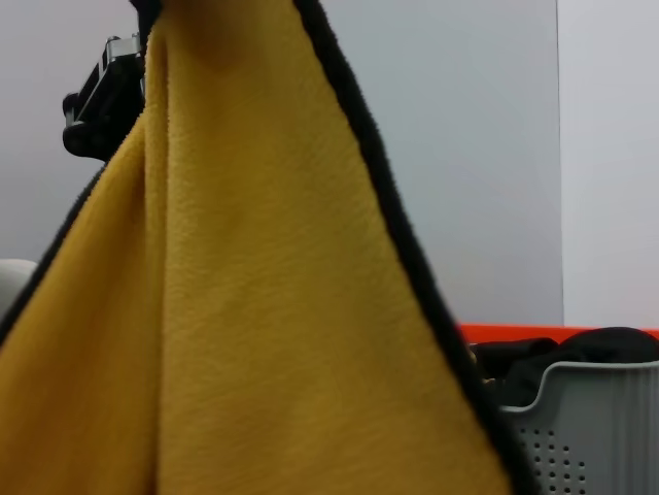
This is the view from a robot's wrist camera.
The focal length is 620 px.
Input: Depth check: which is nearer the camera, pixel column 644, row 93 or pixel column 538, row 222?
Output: Pixel column 644, row 93.
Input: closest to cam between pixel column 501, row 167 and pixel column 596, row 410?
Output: Pixel column 596, row 410.
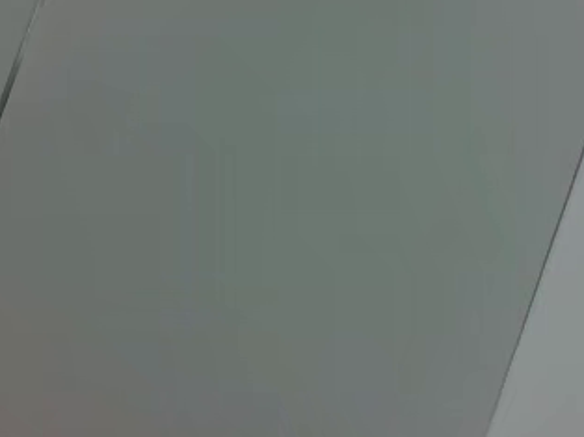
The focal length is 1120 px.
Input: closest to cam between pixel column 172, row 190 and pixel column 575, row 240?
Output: Pixel column 172, row 190.
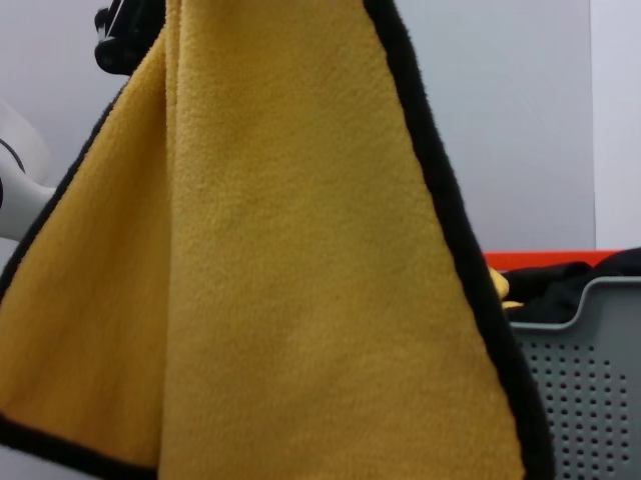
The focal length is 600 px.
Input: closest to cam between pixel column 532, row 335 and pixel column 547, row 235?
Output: Pixel column 532, row 335.
